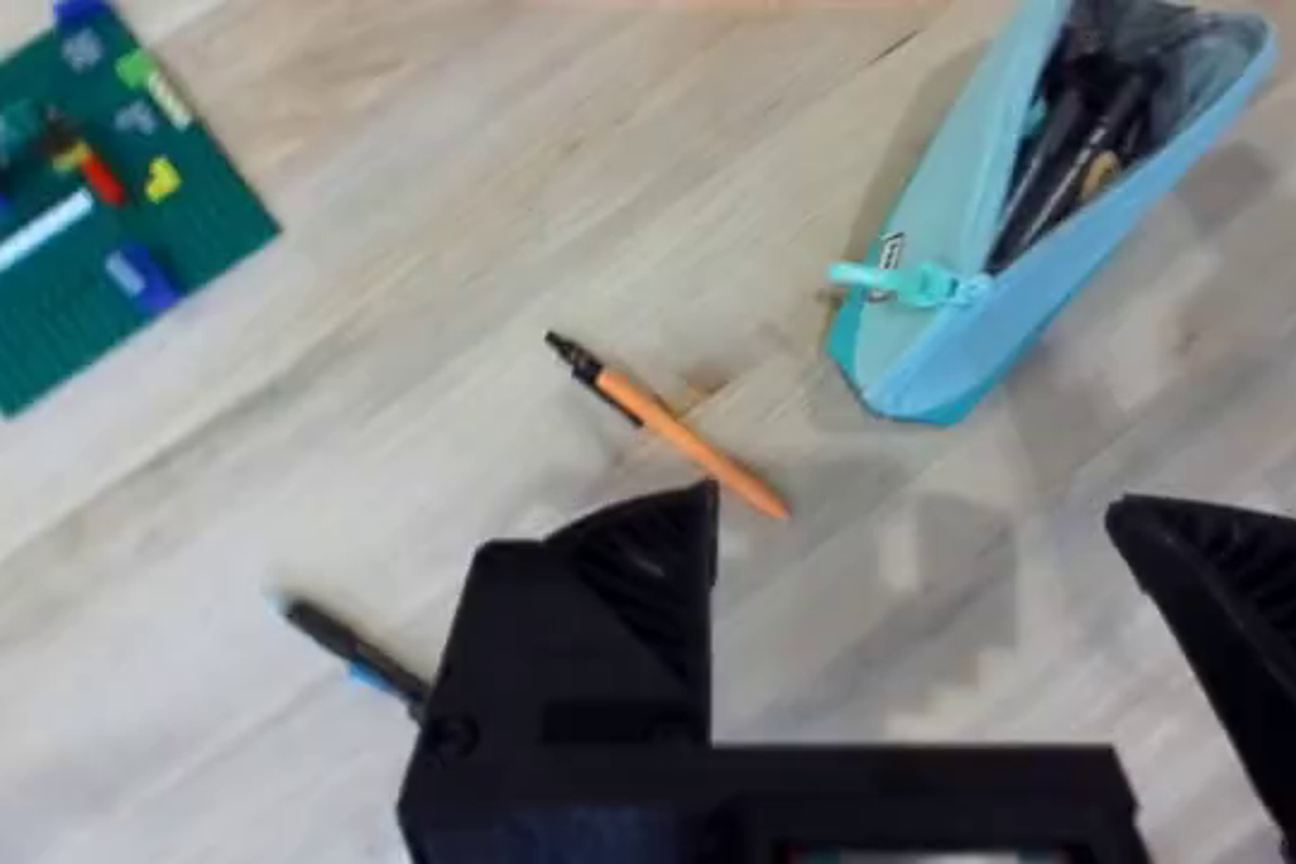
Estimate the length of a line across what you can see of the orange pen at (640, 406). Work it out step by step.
Actual size ≈ 14.5 cm
Edges: (546, 336), (786, 516)
Apparent size = √((786 - 546)² + (516 - 336)²) = 300 px
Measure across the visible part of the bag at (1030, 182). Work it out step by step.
Actual size ≈ 9.3 cm
Edges: (951, 109), (1108, 253)
Apparent size = √((1108 - 951)² + (253 - 109)²) = 213 px
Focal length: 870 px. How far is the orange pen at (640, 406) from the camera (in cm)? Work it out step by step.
Distance = focal length · actual size / apparent size = 870 · 14.5 / 300 = 42.0 cm
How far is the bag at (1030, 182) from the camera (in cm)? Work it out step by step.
Distance = focal length · actual size / apparent size = 870 · 9.3 / 213 = 38.0 cm
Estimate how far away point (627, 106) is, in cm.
44.4
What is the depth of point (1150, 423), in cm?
43.3
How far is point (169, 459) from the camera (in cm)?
41.9
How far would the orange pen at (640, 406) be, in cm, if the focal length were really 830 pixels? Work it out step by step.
Distance = focal length · actual size / apparent size = 830 · 14.5 / 300 = 40.1 cm
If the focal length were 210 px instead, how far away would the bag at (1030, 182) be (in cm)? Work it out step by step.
Distance = focal length · actual size / apparent size = 210 · 9.3 / 213 = 9.2 cm
